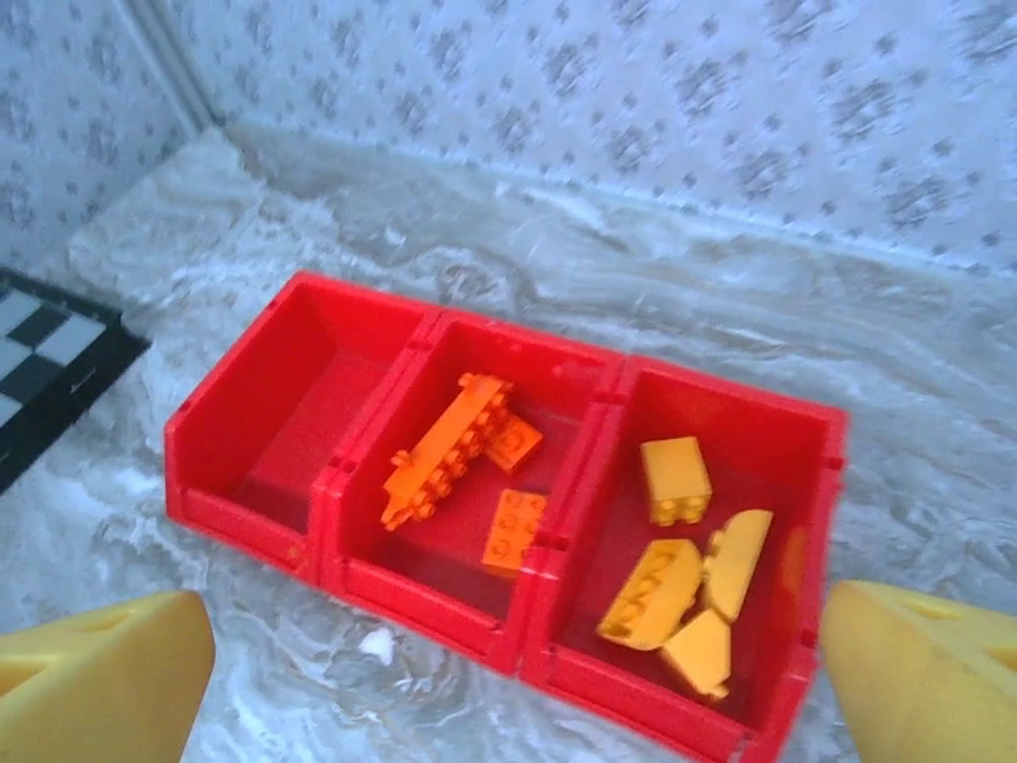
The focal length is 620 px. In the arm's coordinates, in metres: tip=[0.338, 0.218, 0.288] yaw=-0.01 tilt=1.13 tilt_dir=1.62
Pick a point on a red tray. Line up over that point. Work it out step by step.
Red tray: at (421, 601)
Where the gripper would land: below the picture
Error right in the picture ≈ -0.077 m
Error up in the picture ≈ 0.085 m
Picture right, in the arm's axes = (cos(yaw), sin(yaw)) = (cos(-0.01), sin(-0.01)) = (1.000, -0.010)
Picture up, in the arm's axes = (-sin(yaw), cos(yaw)) = (0.010, 1.000)
Move = error right * picture right + error up * picture up = -0.077 * (1.000, -0.010) + 0.085 * (0.010, 1.000) = (-0.076, 0.086) m
Goal = tip + move = (0.338, 0.218) + (-0.076, 0.086) = (0.262, 0.304) m
Distance to move = sqrt((-0.076)^2 + 0.086^2) = 0.115 m
Lined up before moving (within 0.02 m)? 0.115 >= 0.02, so no
